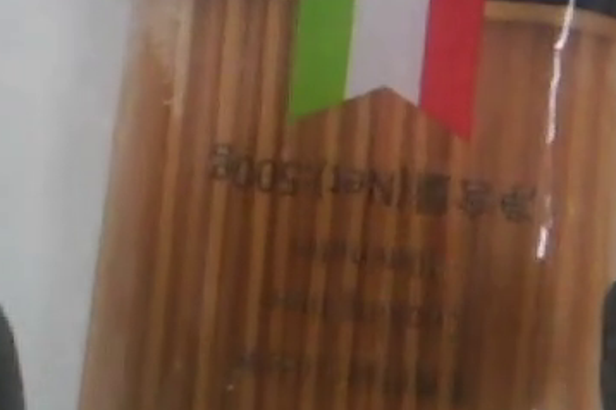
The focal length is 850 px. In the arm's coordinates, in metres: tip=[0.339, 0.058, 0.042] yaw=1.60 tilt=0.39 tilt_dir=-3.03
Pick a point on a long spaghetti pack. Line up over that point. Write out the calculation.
Long spaghetti pack: pixel (381, 274)
Spot straight below the gripper: (303, 356)
Gap right in the image: about 0.012 m
Gap up in the image: about 0.013 m
Image right, in the arm's axes = (cos(yaw), sin(yaw)) = (cos(1.60), sin(1.60)) = (-0.029, 1.000)
Image up, in the arm's axes = (-sin(yaw), cos(yaw)) = (-1.000, -0.029)
Move = gap right * image right + gap up * image up = 0.012 * (-0.029, 1.000) + 0.013 * (-1.000, -0.029) = (-0.013, 0.012) m
Goal = tip + move = (0.339, 0.058) + (-0.013, 0.012) = (0.326, 0.070) m
Distance to move = sqrt((-0.013)^2 + 0.012^2) = 0.018 m
Already lined up (within 0.02 m)? 0.018 < 0.02, so yes
